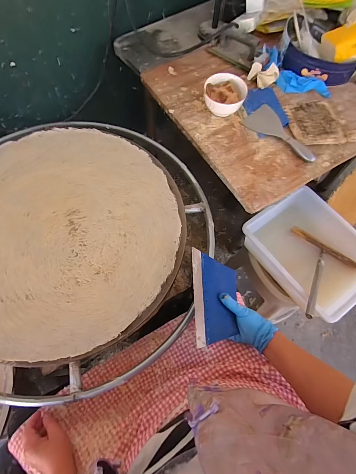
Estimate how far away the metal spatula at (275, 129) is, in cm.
71.9
